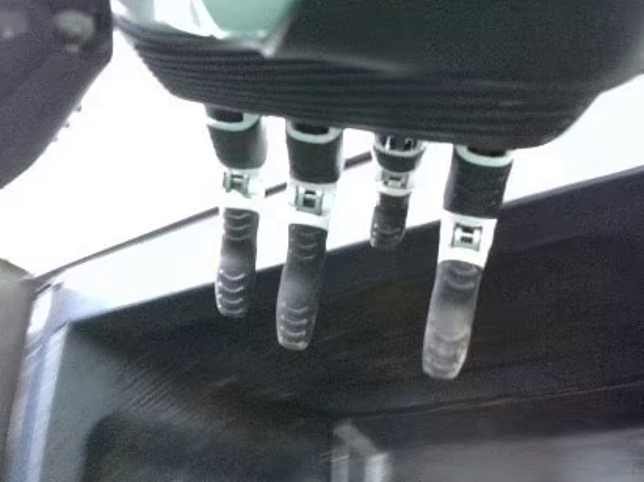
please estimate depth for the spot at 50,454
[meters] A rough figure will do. It's 0.24 m away.
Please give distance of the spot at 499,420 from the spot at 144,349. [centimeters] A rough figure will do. Around 24 cm.
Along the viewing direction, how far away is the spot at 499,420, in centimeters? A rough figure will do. About 38 cm from the camera.
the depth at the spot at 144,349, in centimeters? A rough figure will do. About 29 cm from the camera.
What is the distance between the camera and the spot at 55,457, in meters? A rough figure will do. About 0.24 m from the camera.
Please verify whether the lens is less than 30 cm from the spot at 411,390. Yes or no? No
